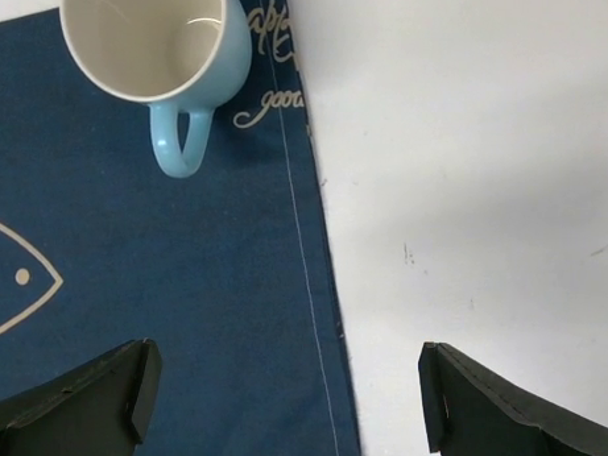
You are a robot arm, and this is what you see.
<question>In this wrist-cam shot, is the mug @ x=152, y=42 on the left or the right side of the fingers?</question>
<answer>left</answer>
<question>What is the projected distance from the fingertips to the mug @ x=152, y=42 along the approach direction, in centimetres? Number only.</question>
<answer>23.5</answer>
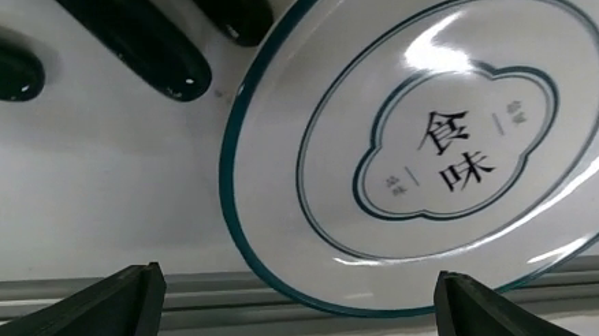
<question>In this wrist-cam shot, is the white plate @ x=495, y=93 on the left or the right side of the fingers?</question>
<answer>right</answer>
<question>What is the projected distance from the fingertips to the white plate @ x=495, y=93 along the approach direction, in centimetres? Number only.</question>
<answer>6.8</answer>
